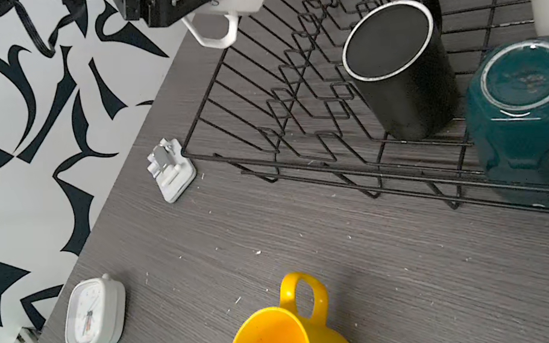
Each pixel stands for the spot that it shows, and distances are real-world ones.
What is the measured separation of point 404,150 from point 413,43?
131 millimetres

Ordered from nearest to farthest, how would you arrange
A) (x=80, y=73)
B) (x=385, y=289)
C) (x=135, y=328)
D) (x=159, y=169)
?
1. (x=385, y=289)
2. (x=135, y=328)
3. (x=159, y=169)
4. (x=80, y=73)

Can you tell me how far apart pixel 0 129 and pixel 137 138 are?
0.226 meters

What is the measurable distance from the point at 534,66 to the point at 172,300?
0.477 meters

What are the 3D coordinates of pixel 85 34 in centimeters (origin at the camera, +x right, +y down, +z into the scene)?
(-36.6, -24.8, 77.4)

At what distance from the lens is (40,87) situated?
0.727m

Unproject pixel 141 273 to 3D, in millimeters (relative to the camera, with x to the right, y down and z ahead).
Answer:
(-204, 145, 614)

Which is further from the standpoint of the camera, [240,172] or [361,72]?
[240,172]

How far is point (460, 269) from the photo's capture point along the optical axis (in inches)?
14.10

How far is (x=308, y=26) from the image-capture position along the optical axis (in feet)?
2.055

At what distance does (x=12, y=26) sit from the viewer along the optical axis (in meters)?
0.685

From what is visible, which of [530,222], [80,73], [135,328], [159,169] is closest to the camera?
[530,222]

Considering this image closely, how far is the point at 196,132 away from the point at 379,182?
1.174ft

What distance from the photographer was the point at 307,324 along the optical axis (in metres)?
0.326

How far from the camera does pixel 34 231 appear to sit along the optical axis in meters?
0.751

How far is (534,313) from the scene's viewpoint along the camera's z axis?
0.315m

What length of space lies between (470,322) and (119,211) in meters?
0.585

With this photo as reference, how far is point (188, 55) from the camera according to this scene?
2.660 feet

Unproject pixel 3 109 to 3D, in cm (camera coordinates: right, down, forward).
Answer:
(-46.7, -10.0, 68.9)

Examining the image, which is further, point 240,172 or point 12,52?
point 12,52

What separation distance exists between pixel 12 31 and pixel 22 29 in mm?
16

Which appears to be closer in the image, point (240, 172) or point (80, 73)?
point (240, 172)

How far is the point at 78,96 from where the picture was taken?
778mm
